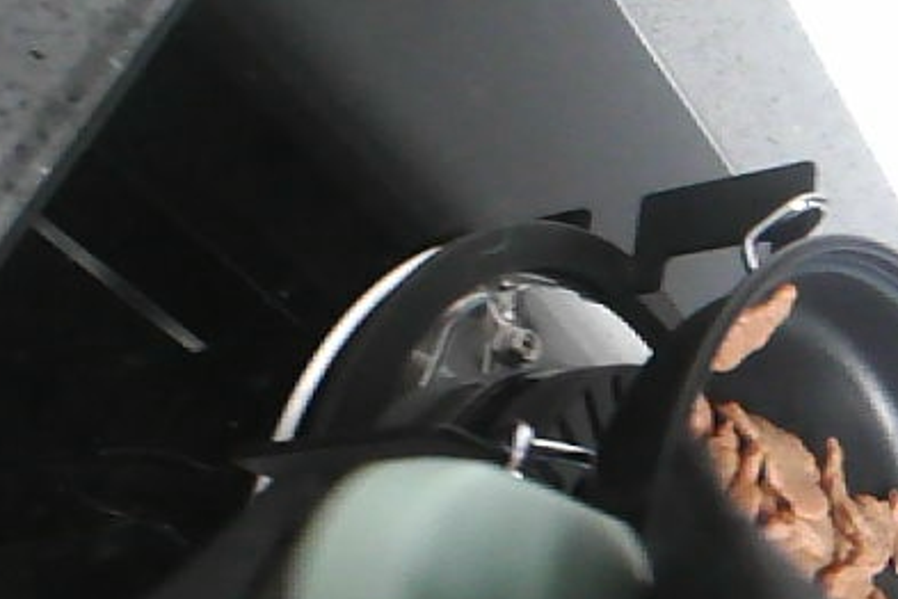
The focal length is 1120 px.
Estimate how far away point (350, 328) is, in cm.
22.4
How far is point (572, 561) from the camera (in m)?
0.106
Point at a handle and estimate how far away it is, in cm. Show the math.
Location: (707, 216)
Endpoints: (636, 248), (814, 184)
Size in pixels = sqrt((814 - 636)**2 + (248 - 184)**2) = 189 px
Physical size ~ 4.9 cm
Distance from the camera = focal length * physical size / size in pixels = 1120 * 4.9 / 189 = 29.0 cm
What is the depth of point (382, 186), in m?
0.248
